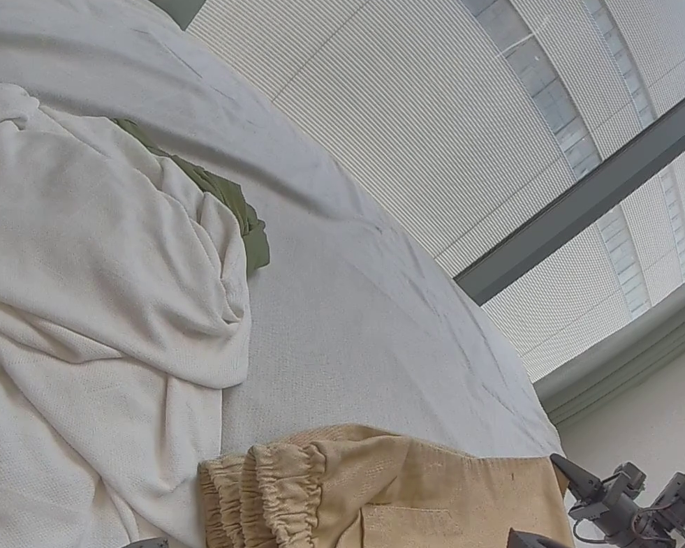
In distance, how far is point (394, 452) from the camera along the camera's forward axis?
181 millimetres

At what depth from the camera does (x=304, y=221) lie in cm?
47.7

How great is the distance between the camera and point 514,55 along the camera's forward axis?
1086mm

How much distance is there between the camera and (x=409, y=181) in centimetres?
126.2

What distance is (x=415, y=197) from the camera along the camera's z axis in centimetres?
129.3

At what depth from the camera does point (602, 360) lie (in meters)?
1.53

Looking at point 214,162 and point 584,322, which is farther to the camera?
point 584,322

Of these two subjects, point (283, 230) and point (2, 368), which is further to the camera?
point (283, 230)

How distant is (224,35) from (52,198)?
1077mm

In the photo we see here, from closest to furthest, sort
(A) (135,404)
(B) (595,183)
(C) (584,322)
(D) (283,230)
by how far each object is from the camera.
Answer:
1. (A) (135,404)
2. (D) (283,230)
3. (B) (595,183)
4. (C) (584,322)

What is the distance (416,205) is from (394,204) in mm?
83

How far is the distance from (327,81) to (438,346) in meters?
0.89

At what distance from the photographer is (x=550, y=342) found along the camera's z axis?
1.62m

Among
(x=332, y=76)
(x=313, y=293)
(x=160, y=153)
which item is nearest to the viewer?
(x=160, y=153)

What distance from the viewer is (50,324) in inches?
4.07

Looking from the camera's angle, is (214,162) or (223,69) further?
(223,69)

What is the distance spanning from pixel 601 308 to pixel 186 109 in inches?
72.96

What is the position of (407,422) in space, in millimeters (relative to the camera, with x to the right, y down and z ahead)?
(64, 141, 326)

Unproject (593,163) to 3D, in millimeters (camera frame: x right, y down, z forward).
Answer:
(983, -484, 1289)

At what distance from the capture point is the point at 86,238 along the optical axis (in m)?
0.13

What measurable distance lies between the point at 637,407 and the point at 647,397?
0.08 metres

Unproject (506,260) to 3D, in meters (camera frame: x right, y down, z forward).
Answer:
(0.649, -0.071, 1.392)

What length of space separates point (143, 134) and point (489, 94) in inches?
46.19
